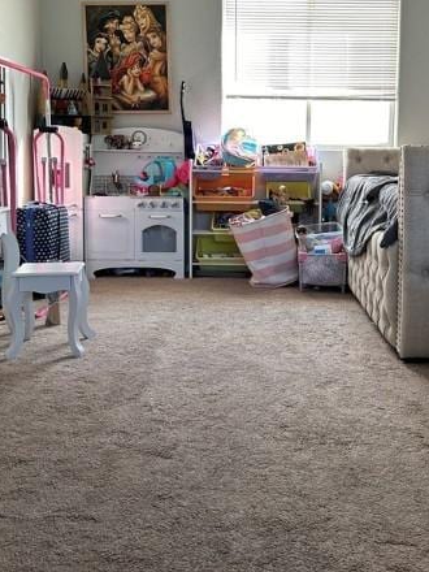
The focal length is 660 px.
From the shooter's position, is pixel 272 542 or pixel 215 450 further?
pixel 215 450

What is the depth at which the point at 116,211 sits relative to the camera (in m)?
4.77

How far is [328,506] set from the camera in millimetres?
1662

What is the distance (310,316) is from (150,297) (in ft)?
3.47

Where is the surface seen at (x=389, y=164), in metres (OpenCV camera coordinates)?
(1.24, -0.86, 4.59)

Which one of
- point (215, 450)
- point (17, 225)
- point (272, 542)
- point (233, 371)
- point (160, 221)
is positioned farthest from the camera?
point (160, 221)

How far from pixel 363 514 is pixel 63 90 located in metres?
4.00

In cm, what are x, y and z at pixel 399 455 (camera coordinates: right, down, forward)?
(53, 48, 193)

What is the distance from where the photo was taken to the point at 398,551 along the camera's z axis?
4.82 feet

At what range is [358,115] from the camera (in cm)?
497

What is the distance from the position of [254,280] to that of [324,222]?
2.45 feet

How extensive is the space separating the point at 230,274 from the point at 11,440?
296 centimetres

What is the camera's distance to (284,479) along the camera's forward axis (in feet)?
5.92

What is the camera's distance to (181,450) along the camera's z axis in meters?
1.99

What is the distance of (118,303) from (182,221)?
3.39 feet

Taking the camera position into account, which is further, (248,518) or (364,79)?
(364,79)

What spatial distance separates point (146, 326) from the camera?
11.2ft

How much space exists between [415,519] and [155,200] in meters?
3.48

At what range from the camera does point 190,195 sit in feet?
15.5

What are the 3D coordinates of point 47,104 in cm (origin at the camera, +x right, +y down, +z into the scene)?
(-113, -123, 451)

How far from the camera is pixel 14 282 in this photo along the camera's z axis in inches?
115

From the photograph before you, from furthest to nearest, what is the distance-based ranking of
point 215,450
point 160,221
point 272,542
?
point 160,221, point 215,450, point 272,542
